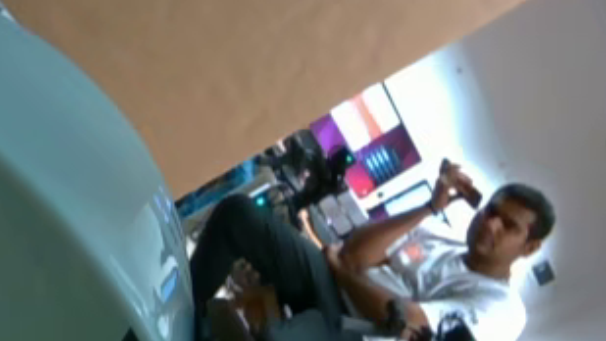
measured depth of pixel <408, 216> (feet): 6.7
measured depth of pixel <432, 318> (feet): 5.7
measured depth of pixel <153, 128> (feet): 2.1
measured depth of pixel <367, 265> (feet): 6.6
